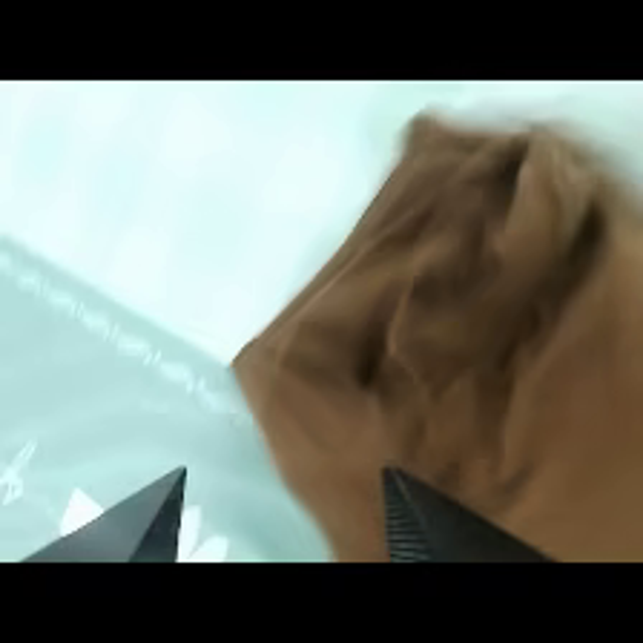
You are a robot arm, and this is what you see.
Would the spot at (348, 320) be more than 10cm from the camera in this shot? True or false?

true

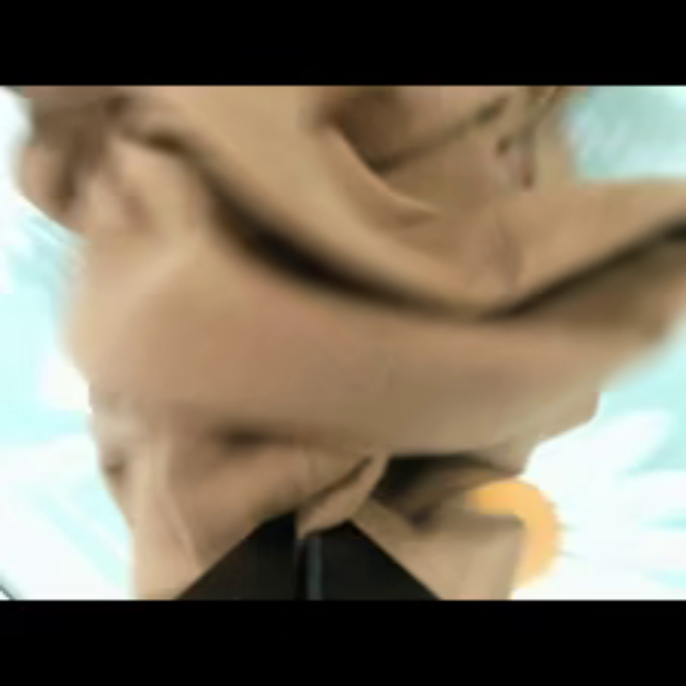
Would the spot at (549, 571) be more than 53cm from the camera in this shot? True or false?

false

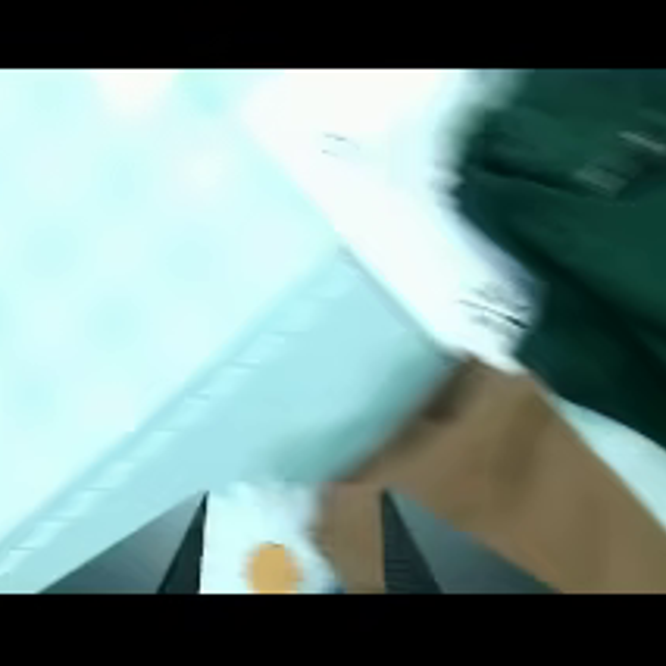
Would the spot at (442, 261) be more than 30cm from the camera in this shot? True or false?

true

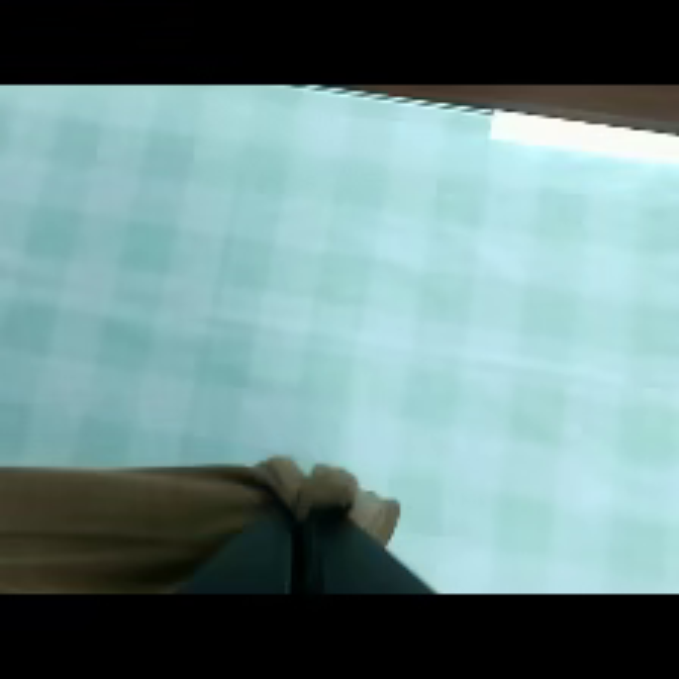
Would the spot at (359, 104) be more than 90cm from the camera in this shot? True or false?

false

